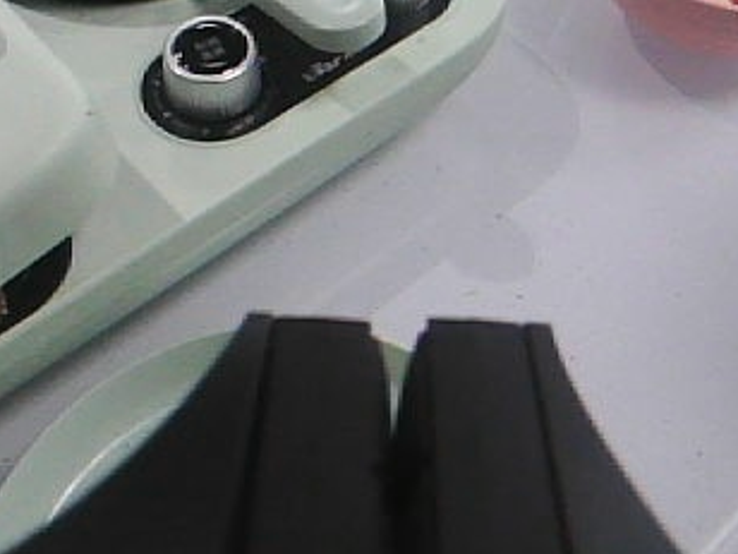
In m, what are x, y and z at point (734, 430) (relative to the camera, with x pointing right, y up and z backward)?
(0.129, -0.053, -0.422)

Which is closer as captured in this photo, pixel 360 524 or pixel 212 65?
pixel 360 524

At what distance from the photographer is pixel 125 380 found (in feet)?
1.316

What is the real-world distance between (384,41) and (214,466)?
36.1 centimetres

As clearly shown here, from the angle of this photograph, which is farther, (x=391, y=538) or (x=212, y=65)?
(x=212, y=65)

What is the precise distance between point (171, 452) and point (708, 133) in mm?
442

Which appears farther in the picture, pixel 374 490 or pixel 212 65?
pixel 212 65

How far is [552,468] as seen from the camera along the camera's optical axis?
0.092 metres

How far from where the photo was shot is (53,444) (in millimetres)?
390

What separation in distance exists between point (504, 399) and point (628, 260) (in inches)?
14.52

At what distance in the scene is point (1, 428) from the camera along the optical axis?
412 mm

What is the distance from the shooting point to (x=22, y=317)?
0.368 m

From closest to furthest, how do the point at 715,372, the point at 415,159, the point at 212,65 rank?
the point at 212,65 < the point at 715,372 < the point at 415,159

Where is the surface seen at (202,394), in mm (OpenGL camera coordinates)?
(-14, -10, -100)

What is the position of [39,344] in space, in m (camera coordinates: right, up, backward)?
(-0.103, -0.020, -0.377)

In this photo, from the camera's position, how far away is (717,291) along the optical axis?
0.453 meters

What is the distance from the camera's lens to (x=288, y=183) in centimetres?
41.9

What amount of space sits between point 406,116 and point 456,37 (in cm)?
3.6

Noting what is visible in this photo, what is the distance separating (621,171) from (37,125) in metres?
0.249

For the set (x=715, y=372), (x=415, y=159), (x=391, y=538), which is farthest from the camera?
(x=415, y=159)

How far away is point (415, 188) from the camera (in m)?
0.474

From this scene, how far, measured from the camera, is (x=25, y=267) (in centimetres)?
37.0

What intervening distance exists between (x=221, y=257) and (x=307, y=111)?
0.236 feet
